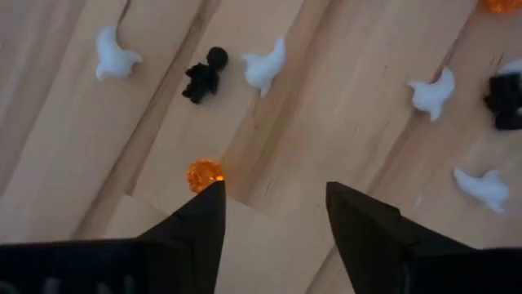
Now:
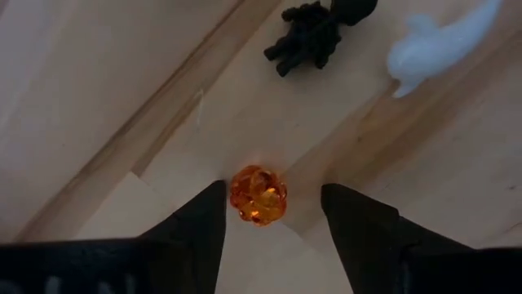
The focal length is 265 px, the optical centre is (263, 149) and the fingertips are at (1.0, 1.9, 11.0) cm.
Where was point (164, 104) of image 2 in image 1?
[137, 142]
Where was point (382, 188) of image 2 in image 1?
[281, 154]
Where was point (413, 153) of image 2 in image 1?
[288, 126]
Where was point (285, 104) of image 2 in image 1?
[205, 120]
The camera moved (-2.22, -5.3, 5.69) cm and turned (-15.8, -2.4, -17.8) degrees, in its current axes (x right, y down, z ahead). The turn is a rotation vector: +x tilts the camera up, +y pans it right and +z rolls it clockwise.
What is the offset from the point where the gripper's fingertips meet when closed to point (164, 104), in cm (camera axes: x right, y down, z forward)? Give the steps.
Match in image 1: (137, 142)
Lens distortion: small
Without the rotation = (137, 142) rotated by (15.8, 2.4, 17.8) degrees = (162, 29)
Disparity in y = 29 − 104 = -75 px
Pixels from centre = 29 − 149 = -120 px
Depth = (focal length × move down − pixels from centre × move ahead) ÷ disparity = (265 × (-5.3) − (-120) × 5.69) ÷ (-75) = (-1404.5 − (-682.8)) ÷ (-75) = -721.7 ÷ (-75) = 9.6 cm
Right of the camera = (x − centre x) × depth ÷ focal length = (164 − 263) × 9.6 ÷ 265 = -3.6 cm
Down from the camera = (y − centre y) × depth ÷ focal length = (104 − 149) × 9.6 ÷ 265 = -1.6 cm
From the fingertips = (right, down, depth) − fingertips = (-3.6, -1.6, 9.6) − (1.0, 1.9, 11.0) = (-4.6, -3.5, -1.4) cm
Between the fingers? no
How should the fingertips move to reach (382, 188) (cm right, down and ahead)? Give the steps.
Match in image 1: (281, 154)
Lens distortion: small
Without the rotation = (281, 154) rotated by (15.8, 2.4, 17.8) degrees = (302, 88)
Disparity in y = 88 − 188 = -100 px
Pixels from centre = 88 − 149 = -61 px
Depth = (focal length × move down − pixels from centre × move ahead) ÷ disparity = (265 × (-5.3) − (-61) × 5.69) ÷ (-100) = (-1404.5 − (-347.09)) ÷ (-100) = -1057.41 ÷ (-100) = 10.6 cm
Right of the camera = (x − centre x) × depth ÷ focal length = (382 − 263) × 10.6 ÷ 265 = 4.8 cm
Down from the camera = (y − centre y) × depth ÷ focal length = (188 − 149) × 10.6 ÷ 265 = 1.6 cm
From the fingertips = (right, down, depth) − fingertips = (4.8, 1.6, 10.6) − (1.0, 1.9, 11.0) = (3.8, -0.3, -0.4) cm
Between the fingers? maybe
